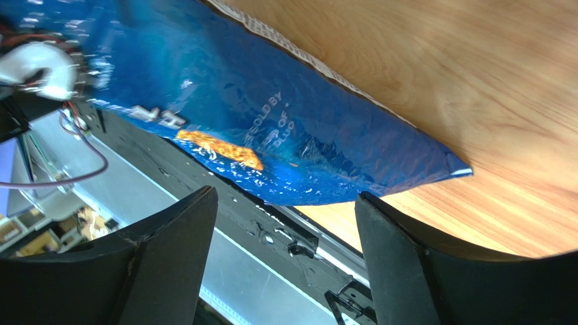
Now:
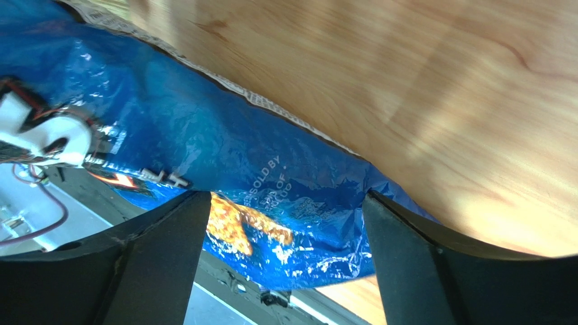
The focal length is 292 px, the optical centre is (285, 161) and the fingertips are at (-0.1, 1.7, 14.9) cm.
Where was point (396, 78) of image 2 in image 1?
[448, 2]
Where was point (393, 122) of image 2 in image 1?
[443, 54]
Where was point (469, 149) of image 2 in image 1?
[525, 81]
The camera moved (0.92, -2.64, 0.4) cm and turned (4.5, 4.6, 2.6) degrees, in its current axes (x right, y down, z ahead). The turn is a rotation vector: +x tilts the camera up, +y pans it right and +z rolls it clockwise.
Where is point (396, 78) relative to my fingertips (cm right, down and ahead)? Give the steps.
Same point in image 1: (448, 2)
Lens distortion: small
Without the rotation = (448, 2) rotated by (-4.5, -4.6, -2.6) degrees = (407, 30)
Shift in y = 30 - 78 = -48 px
Pixels from centre = 30 - 161 = -131 px
Depth = (focal length · move down - pixels from centre · move ahead) / shift = (292 · (-2.64) - (-131) · 0.4) / (-48) = (-770.88 - (-52.4)) / (-48) = -718.48 / (-48) = 15.0 cm
Right of the camera = (x - centre x) · depth / focal length = (396 - 285) · 15.0 / 292 = 5.7 cm
Down from the camera = (y - centre y) · depth / focal length = (78 - 161) · 15.0 / 292 = -4.3 cm
From the fingertips = (right, down, depth) - fingertips = (5.7, -4.3, 15.0) - (-0.1, 1.7, 14.9) = (5.8, -6.0, 0.1) cm
Would the fingertips close on that exact spot? no
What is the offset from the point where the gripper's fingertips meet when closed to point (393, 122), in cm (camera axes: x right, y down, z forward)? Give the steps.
Same point in image 1: (443, 54)
Lens distortion: small
Without the rotation = (443, 54) rotated by (-4.5, -4.6, -2.6) degrees = (406, 77)
Shift in y = 77 - 122 = -45 px
Pixels from centre = 77 - 161 = -84 px
Depth = (focal length · move down - pixels from centre · move ahead) / shift = (292 · (-2.64) - (-84) · 0.4) / (-45) = (-770.88 - (-33.6)) / (-45) = -737.28 / (-45) = 16.4 cm
Right of the camera = (x - centre x) · depth / focal length = (393 - 285) · 16.4 / 292 = 6.1 cm
Down from the camera = (y - centre y) · depth / focal length = (122 - 161) · 16.4 / 292 = -2.2 cm
From the fingertips = (right, down, depth) - fingertips = (6.1, -2.2, 16.4) - (-0.1, 1.7, 14.9) = (6.2, -3.9, 1.5) cm
Would the fingertips close on that exact spot? no
